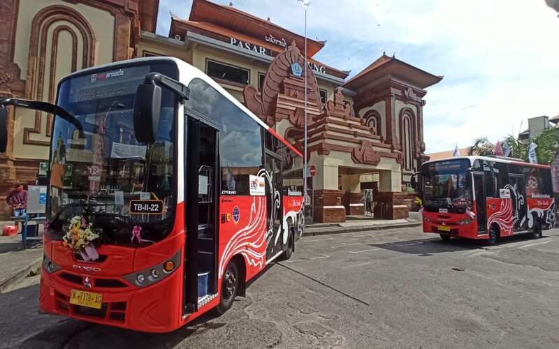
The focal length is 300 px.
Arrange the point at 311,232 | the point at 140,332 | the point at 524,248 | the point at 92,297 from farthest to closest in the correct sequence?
the point at 311,232 → the point at 524,248 → the point at 140,332 → the point at 92,297

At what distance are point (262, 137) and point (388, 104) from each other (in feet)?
78.2

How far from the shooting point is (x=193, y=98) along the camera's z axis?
360 centimetres

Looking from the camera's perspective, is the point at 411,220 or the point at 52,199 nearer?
the point at 52,199

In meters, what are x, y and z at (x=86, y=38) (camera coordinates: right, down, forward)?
(-10.17, -7.18, 15.73)

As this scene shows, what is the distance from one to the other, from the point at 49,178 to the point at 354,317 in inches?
171

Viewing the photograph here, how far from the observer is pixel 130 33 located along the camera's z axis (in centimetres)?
1764

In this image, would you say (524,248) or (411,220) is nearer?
(524,248)

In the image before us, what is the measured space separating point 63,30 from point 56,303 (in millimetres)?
17324

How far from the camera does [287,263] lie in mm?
7449

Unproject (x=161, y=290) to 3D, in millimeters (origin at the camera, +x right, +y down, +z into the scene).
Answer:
(-1180, 1166, 2984)

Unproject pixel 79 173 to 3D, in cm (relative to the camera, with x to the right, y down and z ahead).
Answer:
(-225, -1, 335)

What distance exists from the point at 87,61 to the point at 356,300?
1752cm

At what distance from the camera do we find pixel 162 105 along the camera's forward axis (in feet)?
10.5

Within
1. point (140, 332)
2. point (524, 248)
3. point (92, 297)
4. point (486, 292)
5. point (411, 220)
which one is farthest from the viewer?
point (411, 220)

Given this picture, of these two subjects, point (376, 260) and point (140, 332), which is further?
point (376, 260)

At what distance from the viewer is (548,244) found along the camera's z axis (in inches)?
423

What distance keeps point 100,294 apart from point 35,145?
15196 mm

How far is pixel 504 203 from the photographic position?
428 inches

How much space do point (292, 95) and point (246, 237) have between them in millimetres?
16380

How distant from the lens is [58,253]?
3295mm

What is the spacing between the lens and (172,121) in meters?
3.20

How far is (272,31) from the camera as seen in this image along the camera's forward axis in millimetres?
25078
